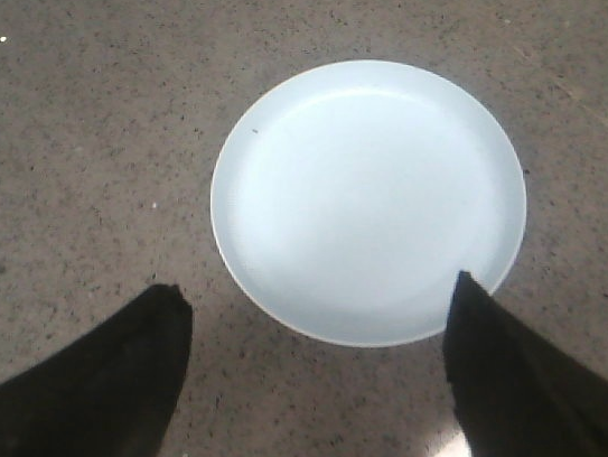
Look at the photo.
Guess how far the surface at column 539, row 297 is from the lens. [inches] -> 12.3
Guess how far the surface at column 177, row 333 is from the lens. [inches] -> 4.3
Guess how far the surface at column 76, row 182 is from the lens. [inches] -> 14.0
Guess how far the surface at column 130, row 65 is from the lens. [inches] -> 15.1
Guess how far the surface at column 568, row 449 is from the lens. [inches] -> 2.9
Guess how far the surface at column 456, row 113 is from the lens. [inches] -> 13.2
